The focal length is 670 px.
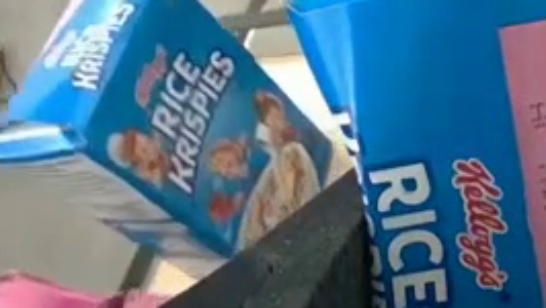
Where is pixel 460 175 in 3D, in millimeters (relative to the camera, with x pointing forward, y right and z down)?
(80, 23, 3)

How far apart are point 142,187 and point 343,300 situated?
153 mm

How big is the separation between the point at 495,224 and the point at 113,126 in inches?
6.03

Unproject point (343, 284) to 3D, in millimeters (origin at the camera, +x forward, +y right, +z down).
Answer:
(76, 8, 14)

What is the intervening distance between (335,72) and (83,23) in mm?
164

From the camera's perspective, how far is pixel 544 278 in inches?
3.14

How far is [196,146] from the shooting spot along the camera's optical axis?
239 mm

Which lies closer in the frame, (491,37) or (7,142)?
(491,37)

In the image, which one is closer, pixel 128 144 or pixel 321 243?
pixel 321 243

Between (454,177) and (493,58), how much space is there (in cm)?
1.5

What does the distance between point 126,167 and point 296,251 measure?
0.484 feet

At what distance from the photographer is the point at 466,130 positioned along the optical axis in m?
0.079

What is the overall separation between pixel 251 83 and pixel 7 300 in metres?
0.123

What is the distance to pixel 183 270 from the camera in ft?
0.966

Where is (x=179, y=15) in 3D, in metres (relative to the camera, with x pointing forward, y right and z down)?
(0.238, -0.031, -0.048)

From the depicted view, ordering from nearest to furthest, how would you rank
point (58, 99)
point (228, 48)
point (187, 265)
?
point (58, 99) < point (228, 48) < point (187, 265)

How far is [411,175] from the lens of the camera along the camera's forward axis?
0.268 ft

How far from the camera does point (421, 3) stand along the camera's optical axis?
7.7cm

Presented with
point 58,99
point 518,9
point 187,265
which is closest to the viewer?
point 518,9

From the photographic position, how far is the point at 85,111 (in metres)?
0.208

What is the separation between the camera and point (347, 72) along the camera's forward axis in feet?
0.271

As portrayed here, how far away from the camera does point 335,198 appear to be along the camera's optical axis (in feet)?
0.300

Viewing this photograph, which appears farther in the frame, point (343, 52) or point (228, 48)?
point (228, 48)
